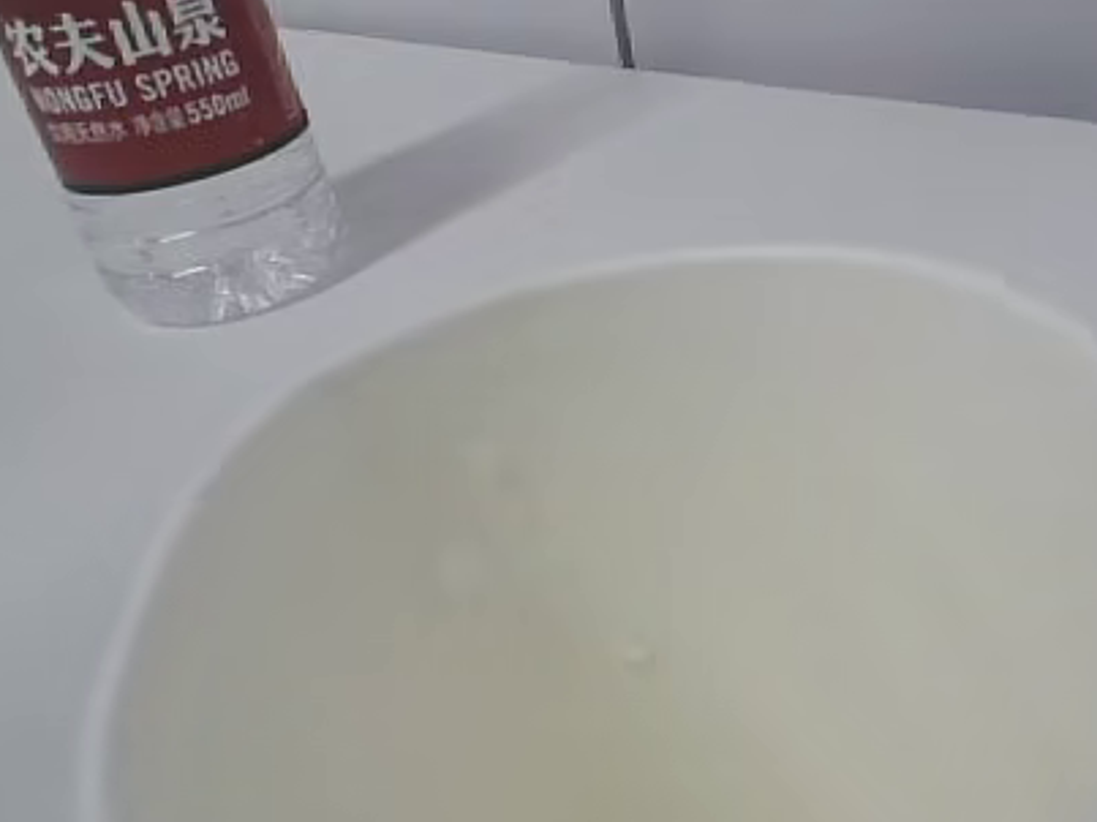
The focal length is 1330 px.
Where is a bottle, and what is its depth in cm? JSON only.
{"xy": [153, 80], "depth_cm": 31.9}
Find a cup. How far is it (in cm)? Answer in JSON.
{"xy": [649, 711], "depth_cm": 13.9}
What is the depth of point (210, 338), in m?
0.352
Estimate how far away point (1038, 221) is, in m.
0.325
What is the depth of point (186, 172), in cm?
33.4
